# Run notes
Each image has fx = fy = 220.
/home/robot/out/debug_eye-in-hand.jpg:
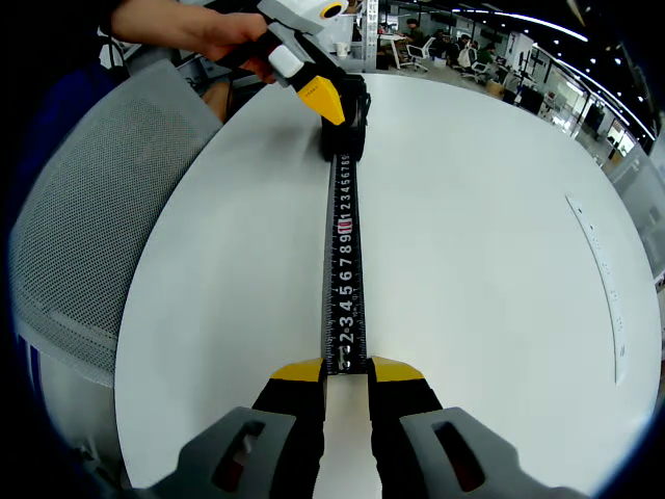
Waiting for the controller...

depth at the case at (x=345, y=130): 0.191 meters
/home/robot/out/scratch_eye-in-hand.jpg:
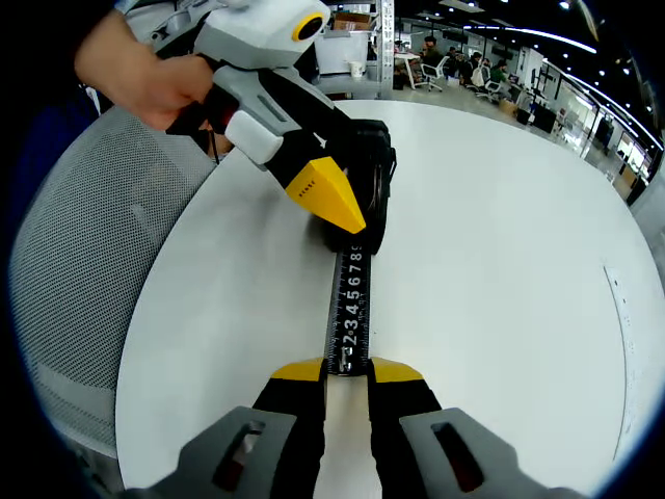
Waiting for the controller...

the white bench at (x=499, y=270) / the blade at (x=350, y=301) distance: 0.130 meters
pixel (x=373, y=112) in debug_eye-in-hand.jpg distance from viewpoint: 0.281 meters
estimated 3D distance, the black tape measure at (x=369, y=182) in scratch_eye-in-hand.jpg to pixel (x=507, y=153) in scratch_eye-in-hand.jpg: 0.326 meters
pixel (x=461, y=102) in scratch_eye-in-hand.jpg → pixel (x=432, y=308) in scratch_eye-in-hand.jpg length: 4.298 meters
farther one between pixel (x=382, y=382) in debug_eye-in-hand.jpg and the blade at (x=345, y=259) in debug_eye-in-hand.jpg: the blade at (x=345, y=259) in debug_eye-in-hand.jpg
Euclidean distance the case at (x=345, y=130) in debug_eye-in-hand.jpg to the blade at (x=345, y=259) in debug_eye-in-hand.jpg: 0.133 meters
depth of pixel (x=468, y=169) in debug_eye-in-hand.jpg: 0.211 meters
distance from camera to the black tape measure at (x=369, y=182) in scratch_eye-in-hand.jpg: 0.132 meters
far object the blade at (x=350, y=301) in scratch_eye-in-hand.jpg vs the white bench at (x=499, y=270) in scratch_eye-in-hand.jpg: the white bench
